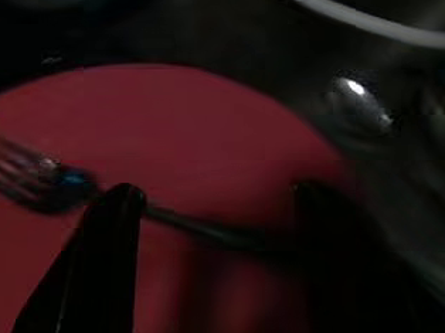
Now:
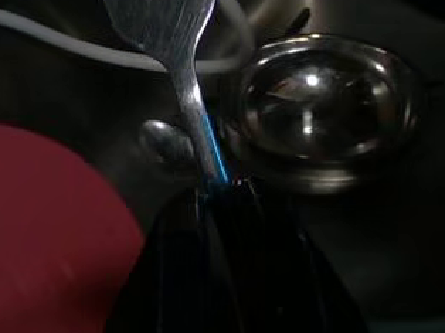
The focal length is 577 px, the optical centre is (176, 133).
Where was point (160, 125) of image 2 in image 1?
[354, 86]
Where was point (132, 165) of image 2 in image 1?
[318, 121]
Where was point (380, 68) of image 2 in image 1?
out of view
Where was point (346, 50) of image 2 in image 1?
out of view
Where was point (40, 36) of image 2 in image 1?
out of view
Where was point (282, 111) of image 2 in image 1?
out of view
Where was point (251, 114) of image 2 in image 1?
out of view
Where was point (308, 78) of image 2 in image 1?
out of view
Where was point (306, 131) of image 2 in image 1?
out of view
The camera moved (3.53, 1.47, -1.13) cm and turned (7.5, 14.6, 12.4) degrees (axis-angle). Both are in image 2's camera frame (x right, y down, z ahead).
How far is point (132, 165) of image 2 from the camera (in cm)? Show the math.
In image 1: (318, 121)
Lens distortion: small
With the camera's turn undone = (318, 121) rotated by (-7.5, -14.6, -12.4) degrees = (172, 182)
Disparity in x = 172 − 132 = 40 px
Pixels from centre = 172 − 176 = -4 px
Depth = (focal length × move right − pixels from centre × move ahead) / disparity = (577 × 3.53 − (-4) × (-1.13)) / 40 = (2036.81 − 4.52) / 40 = 2032.29 / 40 = 50.8 cm
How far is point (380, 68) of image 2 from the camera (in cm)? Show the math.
In image 1: out of view, so can't triangulate
Depth by eye ≈ 48.6 cm
